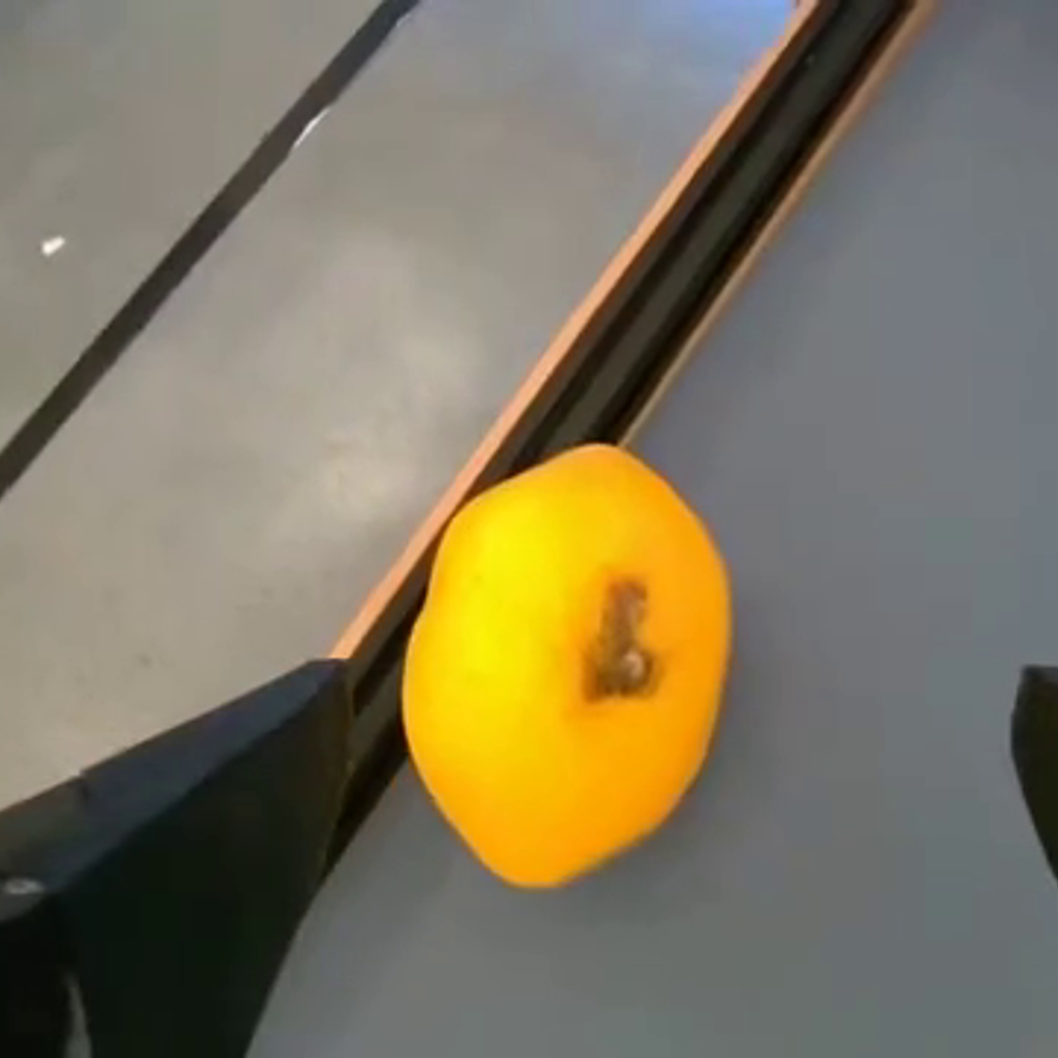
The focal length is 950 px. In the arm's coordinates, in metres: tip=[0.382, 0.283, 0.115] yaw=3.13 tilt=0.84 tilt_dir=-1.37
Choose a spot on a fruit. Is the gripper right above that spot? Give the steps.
Fruit: pixel (568, 648)
Going straight down, the gripper lands at: (778, 856)
Offset right in the picture ~ -0.031 m
Offset up in the picture ~ 0.030 m
Picture right, in the arm's axes = (cos(yaw), sin(yaw)) = (cos(3.13), sin(3.13)) = (-1.000, 0.012)
Picture up, in the arm's axes = (-sin(yaw), cos(yaw)) = (-0.012, -1.000)
Move = offset right * picture right + offset up * picture up = -0.031 * (-1.000, 0.012) + 0.030 * (-0.012, -1.000) = (0.031, -0.030) m
New position = tip + move = (0.382, 0.283) + (0.031, -0.030) = (0.413, 0.253) m
Length of the move = sqrt(0.031**2 + (-0.030)**2) = 0.043 m
Lined up (within 0.02 m)? 0.043 >= 0.02, so no
